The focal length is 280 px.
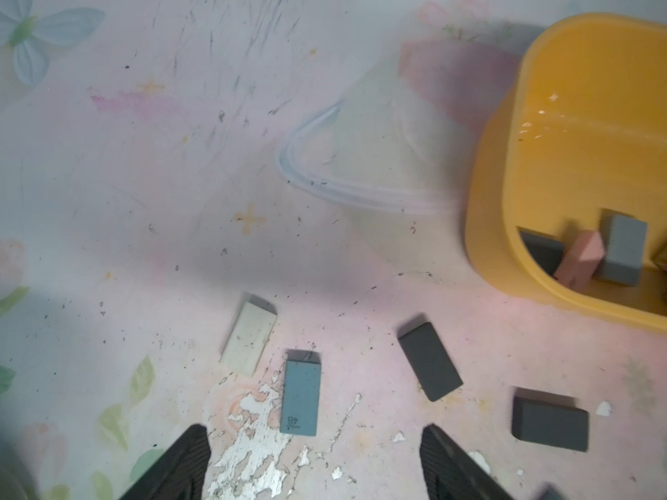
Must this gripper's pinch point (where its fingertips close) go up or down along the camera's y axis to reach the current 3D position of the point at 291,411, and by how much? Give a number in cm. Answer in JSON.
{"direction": "down", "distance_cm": 4.7}

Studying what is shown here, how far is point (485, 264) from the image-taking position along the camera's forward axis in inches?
7.45

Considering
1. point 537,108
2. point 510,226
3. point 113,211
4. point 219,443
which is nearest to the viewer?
point 510,226

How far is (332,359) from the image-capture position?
199mm

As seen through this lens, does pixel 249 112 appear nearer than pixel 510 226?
No

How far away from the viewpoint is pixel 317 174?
222 millimetres

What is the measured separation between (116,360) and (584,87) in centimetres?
37.9

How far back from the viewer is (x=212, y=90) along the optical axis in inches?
9.10

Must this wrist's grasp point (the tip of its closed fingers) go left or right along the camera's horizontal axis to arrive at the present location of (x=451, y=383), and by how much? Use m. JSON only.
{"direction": "right", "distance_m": 0.085}

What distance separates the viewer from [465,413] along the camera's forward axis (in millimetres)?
197

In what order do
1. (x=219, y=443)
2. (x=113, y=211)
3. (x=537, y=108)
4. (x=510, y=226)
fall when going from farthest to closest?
(x=537, y=108) > (x=113, y=211) > (x=219, y=443) > (x=510, y=226)

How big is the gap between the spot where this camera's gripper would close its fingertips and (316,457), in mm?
124

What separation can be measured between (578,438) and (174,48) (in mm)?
408

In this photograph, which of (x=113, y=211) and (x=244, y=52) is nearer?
(x=113, y=211)

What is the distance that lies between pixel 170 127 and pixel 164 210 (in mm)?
65

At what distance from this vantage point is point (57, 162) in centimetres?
21.5

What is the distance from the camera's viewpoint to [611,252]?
20.8cm

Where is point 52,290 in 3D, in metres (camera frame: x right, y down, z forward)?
(-0.211, 0.028, 0.197)

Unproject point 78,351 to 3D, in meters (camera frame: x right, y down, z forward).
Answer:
(-0.186, 0.069, 0.190)

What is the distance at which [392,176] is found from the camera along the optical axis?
22.4 centimetres

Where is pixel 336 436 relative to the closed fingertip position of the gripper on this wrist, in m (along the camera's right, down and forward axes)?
(0.007, 0.067, 0.098)

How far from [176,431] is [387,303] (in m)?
0.171

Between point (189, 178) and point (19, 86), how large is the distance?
16.5 centimetres

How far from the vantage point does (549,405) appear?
194mm

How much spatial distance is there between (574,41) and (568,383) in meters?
0.210

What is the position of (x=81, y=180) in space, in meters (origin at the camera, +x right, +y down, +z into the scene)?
(-0.200, -0.051, 0.213)
